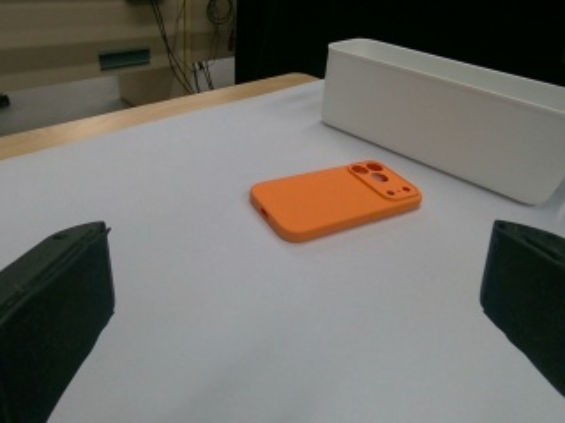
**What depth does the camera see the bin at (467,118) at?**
38.6 centimetres

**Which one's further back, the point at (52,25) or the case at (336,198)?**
the point at (52,25)

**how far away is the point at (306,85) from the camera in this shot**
62.3 centimetres

